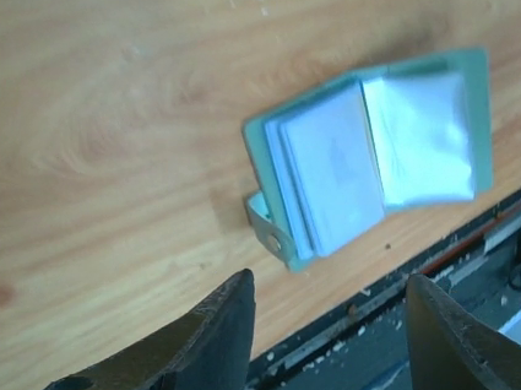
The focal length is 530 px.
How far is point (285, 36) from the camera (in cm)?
28.3
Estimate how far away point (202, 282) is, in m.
0.298
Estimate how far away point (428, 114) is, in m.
0.323
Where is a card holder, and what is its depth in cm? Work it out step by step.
Pixel: (369, 150)
Edges: (247, 202), (488, 104)
Size in the image = sqrt((488 - 247)^2 + (202 - 104)^2) = 260 px
True size ≈ 15.8 cm
Distance = focal length * true size / size in the image = 530 * 15.8 / 260 = 32.2 cm
